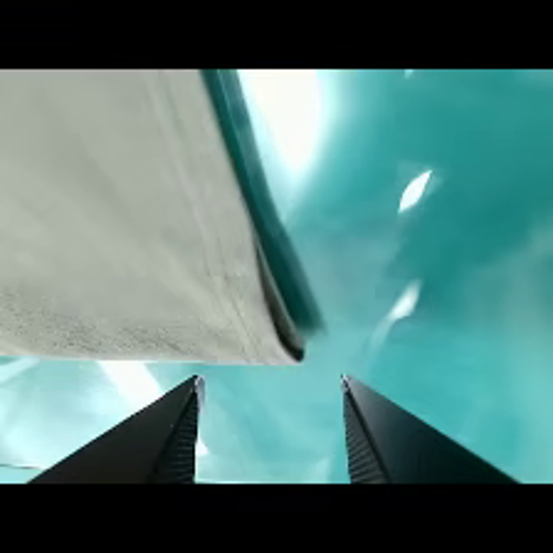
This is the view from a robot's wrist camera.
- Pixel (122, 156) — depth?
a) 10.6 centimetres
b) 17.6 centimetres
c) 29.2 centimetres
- b) 17.6 centimetres
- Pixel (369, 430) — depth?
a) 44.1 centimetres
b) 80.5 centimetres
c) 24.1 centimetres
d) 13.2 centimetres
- d) 13.2 centimetres
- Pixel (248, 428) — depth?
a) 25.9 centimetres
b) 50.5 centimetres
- a) 25.9 centimetres
